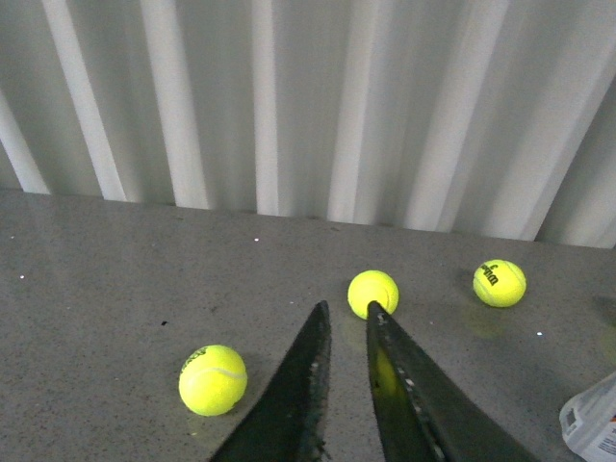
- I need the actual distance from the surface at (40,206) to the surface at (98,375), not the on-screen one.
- About 0.447 m.
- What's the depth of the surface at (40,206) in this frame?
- Roughly 0.715 m from the viewpoint.
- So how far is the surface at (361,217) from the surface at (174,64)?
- 0.403 m
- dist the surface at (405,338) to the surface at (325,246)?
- About 0.582 m.
